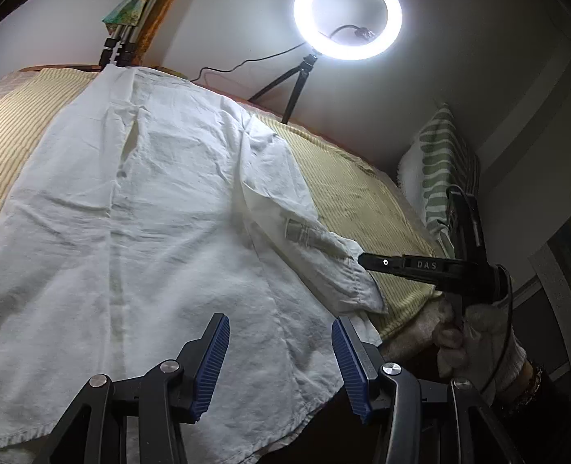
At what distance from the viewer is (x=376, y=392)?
0.063m

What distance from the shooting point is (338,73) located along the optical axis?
58.5 cm

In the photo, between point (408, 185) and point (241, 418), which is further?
point (408, 185)

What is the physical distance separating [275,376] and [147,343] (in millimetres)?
89

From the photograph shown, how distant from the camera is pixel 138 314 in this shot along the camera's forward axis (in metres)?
0.128

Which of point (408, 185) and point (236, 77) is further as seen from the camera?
point (408, 185)

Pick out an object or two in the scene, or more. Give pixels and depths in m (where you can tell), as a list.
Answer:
- white button shirt (145,232): 0.172 m
- green-striped pillow (443,167): 0.739 m
- yellow striped cloth (361,199): 0.482 m
- lit ring light (347,14)

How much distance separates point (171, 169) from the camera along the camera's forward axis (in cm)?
23.8

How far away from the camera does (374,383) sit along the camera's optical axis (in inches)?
2.57

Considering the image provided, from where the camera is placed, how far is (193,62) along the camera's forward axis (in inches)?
17.92

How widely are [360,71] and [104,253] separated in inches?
29.07

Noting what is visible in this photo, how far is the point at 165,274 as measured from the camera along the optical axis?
0.525ft

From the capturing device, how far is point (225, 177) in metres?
0.277

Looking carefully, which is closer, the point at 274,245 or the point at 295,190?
the point at 274,245

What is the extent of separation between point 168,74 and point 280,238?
0.437 m

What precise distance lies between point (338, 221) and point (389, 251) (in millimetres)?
114

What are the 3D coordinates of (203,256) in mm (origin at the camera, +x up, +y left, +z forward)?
(-18, 64, 190)

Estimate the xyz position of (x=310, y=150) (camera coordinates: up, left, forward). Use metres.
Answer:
(0.173, -0.053, 0.515)
